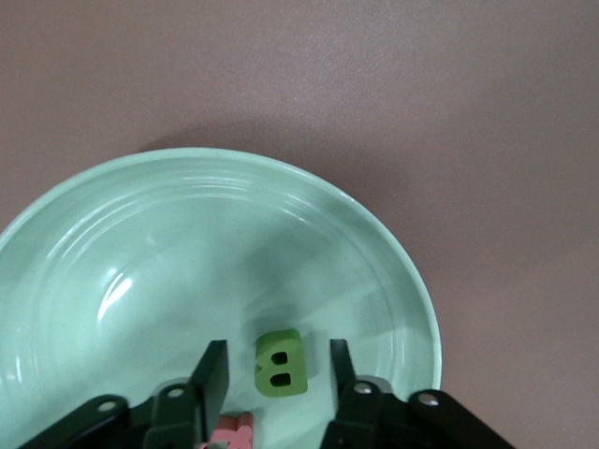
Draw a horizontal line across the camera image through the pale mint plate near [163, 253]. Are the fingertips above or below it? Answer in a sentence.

The fingertips appear below the pale mint plate near [163, 253] in the camera image.

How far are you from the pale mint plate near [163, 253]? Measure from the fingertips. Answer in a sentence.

The distance from the fingertips to the pale mint plate near [163, 253] is 70 mm.

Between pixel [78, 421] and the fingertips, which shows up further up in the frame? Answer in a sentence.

The fingertips are further up in the frame.

